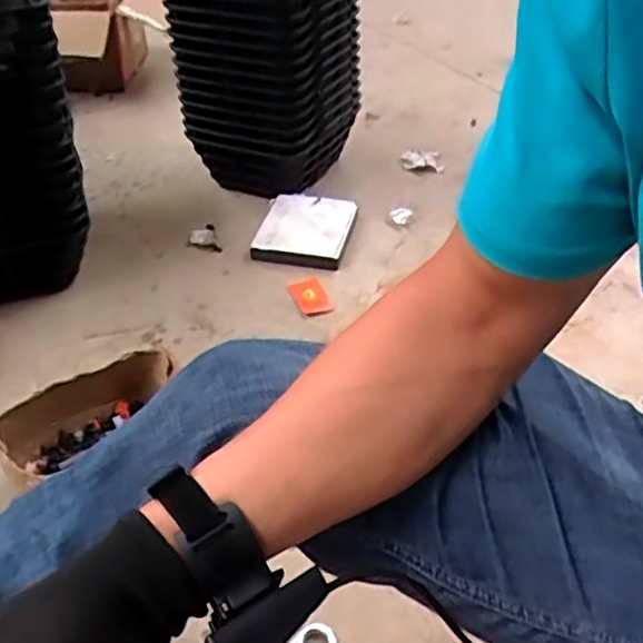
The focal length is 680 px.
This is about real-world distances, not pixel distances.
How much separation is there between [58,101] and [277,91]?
1.322 ft

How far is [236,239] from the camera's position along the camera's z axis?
3.973 feet

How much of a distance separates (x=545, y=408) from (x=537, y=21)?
0.794 feet

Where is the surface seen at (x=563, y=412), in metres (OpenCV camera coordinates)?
(0.154, 0.058, 0.432)

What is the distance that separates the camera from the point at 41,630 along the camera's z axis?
309 millimetres

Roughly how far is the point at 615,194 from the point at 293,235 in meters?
0.93

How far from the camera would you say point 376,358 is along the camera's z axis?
370mm

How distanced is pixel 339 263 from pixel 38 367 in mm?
494

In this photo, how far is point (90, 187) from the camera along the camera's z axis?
4.520ft

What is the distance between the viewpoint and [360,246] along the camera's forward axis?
1193 millimetres

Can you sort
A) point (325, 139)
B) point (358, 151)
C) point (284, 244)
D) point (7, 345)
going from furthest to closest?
point (358, 151)
point (325, 139)
point (284, 244)
point (7, 345)

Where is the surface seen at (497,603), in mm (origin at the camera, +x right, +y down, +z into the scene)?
(105, 168, 404)

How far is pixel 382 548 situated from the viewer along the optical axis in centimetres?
42.9

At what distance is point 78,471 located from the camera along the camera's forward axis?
49.7 centimetres

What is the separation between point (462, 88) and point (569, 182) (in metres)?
1.62

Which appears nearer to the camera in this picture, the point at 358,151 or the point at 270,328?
the point at 270,328

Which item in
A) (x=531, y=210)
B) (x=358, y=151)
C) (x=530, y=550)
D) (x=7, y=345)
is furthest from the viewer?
(x=358, y=151)

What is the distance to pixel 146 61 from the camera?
1.99m

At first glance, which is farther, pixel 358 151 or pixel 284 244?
pixel 358 151

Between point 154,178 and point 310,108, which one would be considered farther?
point 154,178

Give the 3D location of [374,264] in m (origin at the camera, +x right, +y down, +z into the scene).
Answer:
(0.091, -0.098, 1.167)

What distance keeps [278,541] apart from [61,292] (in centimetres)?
84.9

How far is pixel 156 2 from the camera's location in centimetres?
201.7
